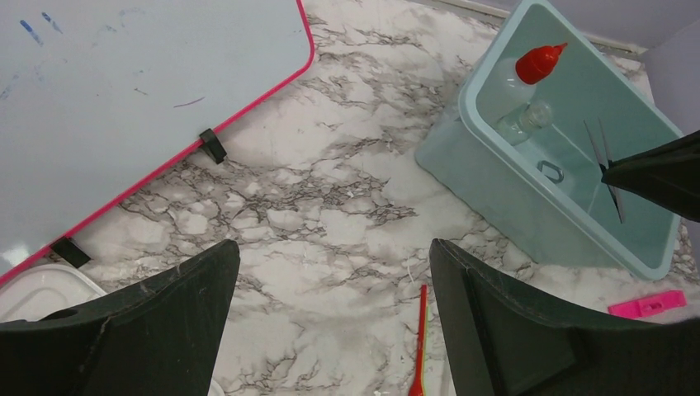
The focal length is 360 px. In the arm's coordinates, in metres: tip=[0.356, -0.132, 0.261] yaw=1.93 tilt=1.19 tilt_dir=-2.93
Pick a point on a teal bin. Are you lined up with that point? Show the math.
Teal bin: at (557, 219)
Where the gripper would land if lowered straight down: (264, 283)
Error right in the picture ~ 0.286 m
Error up in the picture ~ 0.064 m
Picture right, in the arm's axes = (cos(yaw), sin(yaw)) = (cos(1.93), sin(1.93)) = (-0.352, 0.936)
Picture up, in the arm's axes = (-sin(yaw), cos(yaw)) = (-0.936, -0.352)
Move = error right * picture right + error up * picture up = 0.286 * (-0.352, 0.936) + 0.064 * (-0.936, -0.352) = (-0.161, 0.245) m
New position = tip + move = (0.356, -0.132) + (-0.161, 0.245) = (0.195, 0.113) m
Length of the move = sqrt((-0.161)**2 + 0.245**2) = 0.293 m
Lined up (within 0.02 m)? 0.293 >= 0.02, so no
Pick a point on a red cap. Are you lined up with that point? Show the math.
Red cap: at (536, 65)
Where the gripper would land if lowered straight down: (264, 283)
Error right in the picture ~ 0.258 m
Error up in the picture ~ 0.226 m
Picture right, in the arm's axes = (cos(yaw), sin(yaw)) = (cos(1.93), sin(1.93)) = (-0.352, 0.936)
Picture up, in the arm's axes = (-sin(yaw), cos(yaw)) = (-0.936, -0.352)
Move = error right * picture right + error up * picture up = 0.258 * (-0.352, 0.936) + 0.226 * (-0.936, -0.352) = (-0.302, 0.162) m
New position = tip + move = (0.356, -0.132) + (-0.302, 0.162) = (0.054, 0.030) m
Length of the move = sqrt((-0.302)**2 + 0.162**2) = 0.343 m
Lined up (within 0.02 m)? 0.343 >= 0.02, so no
